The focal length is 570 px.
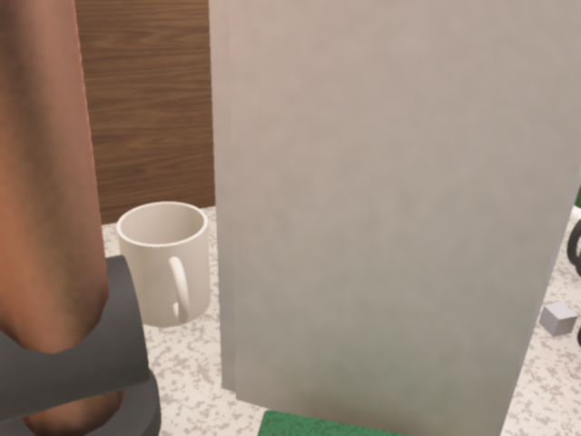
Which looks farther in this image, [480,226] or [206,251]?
[206,251]

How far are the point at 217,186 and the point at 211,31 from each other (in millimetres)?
101

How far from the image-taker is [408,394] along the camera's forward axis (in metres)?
0.404

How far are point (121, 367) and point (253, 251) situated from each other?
0.114 meters

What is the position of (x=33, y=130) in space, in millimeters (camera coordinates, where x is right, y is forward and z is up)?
(-110, 242, 37)

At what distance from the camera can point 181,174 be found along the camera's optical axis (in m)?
0.842

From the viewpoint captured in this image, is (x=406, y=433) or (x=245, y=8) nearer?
(x=245, y=8)

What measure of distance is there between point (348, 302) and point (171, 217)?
0.255 meters

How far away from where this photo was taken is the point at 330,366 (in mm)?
416

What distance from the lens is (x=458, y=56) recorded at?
28.9cm

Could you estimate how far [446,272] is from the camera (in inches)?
13.75

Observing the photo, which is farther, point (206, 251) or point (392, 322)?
point (206, 251)

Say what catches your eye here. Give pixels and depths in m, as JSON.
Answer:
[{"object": "block", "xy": [557, 319], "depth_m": 0.540}, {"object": "mug", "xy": [167, 261], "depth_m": 0.505}]

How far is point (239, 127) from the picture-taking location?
13.74 inches

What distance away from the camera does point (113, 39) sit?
0.717m

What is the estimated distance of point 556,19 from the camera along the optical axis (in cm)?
26.8

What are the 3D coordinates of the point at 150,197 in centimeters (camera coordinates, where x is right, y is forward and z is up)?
(-20.8, 83.9, 3.0)

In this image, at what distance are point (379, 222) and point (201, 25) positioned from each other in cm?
51.1
